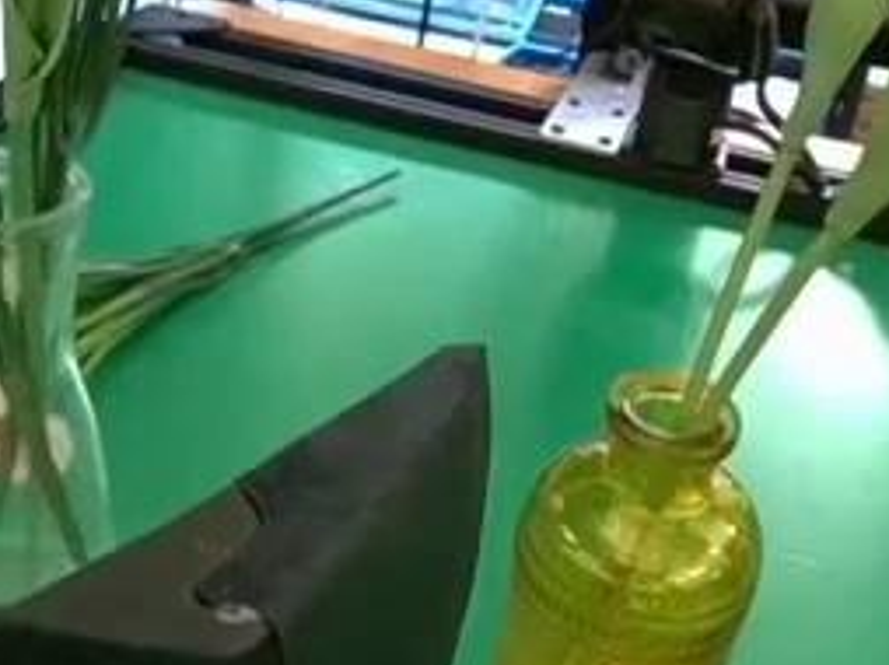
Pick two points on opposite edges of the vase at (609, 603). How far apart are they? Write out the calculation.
True size ≈ 5.6 cm
Edges: (515, 570), (730, 645)
Size in the image = √((730 − 515)² + (645 − 570)²) = 228 px
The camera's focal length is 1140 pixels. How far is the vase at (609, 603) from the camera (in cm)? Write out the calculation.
Distance = focal length × true size / size in the image = 1140 × 5.6 / 228 = 28.0 cm
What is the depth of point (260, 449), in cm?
42.6
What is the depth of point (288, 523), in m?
0.07
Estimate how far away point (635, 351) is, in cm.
53.8
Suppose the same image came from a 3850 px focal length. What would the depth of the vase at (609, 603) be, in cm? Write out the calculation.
Distance = focal length × true size / size in the image = 3850 × 5.6 / 228 = 94.6 cm
